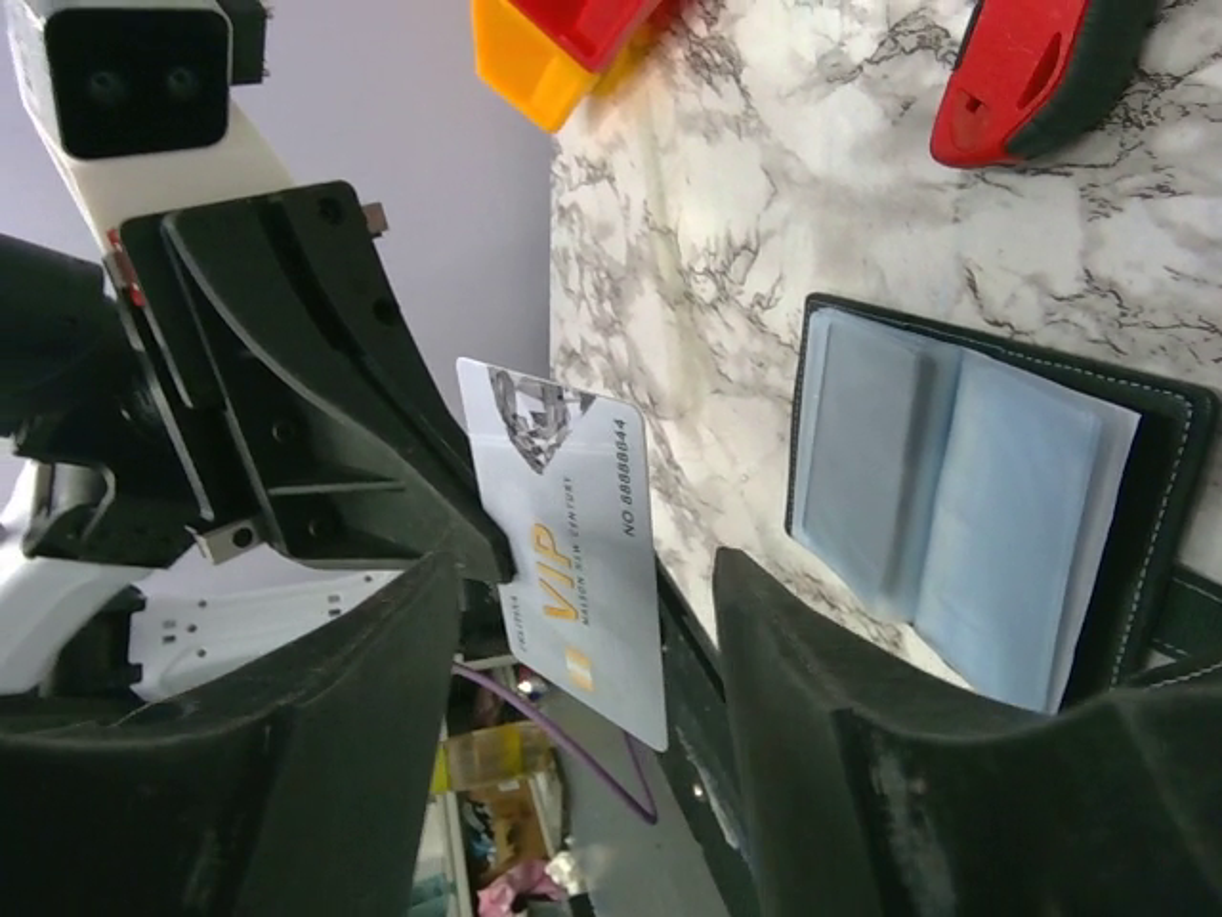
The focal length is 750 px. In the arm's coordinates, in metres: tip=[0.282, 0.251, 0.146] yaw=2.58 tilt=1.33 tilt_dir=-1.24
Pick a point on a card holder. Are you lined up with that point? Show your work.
Card holder: at (1177, 411)
Going straight down, the gripper lands at: (621, 557)
Error right in the picture ~ 0.022 m
Error up in the picture ~ 0.027 m
Picture right, in the arm's axes = (cos(yaw), sin(yaw)) = (cos(2.58), sin(2.58)) = (-0.846, 0.533)
Picture up, in the arm's axes = (-sin(yaw), cos(yaw)) = (-0.533, -0.846)
Move = error right * picture right + error up * picture up = 0.022 * (-0.846, 0.533) + 0.027 * (-0.533, -0.846) = (-0.033, -0.011) m
Target = tip + move = (0.282, 0.251) + (-0.033, -0.011) = (0.249, 0.240) m
Distance to move = sqrt((-0.033)**2 + (-0.011)**2) = 0.035 m
Lined up (within 0.02 m)? 0.035 >= 0.02, so no
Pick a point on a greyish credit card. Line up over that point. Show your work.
Greyish credit card: at (562, 472)
Going straight down, the gripper lands at: (621, 557)
Error right in the picture ~ -0.008 m
Error up in the picture ~ 0.017 m
Picture right, in the arm's axes = (cos(yaw), sin(yaw)) = (cos(2.58), sin(2.58)) = (-0.846, 0.533)
Picture up, in the arm's axes = (-sin(yaw), cos(yaw)) = (-0.533, -0.846)
Move = error right * picture right + error up * picture up = -0.008 * (-0.846, 0.533) + 0.017 * (-0.533, -0.846) = (-0.002, -0.019) m
Target = tip + move = (0.282, 0.251) + (-0.002, -0.019) = (0.280, 0.232) m
Distance to move = sqrt((-0.002)**2 + (-0.019)**2) = 0.019 m
Already lined up (within 0.02 m)? 0.019 < 0.02, so yes
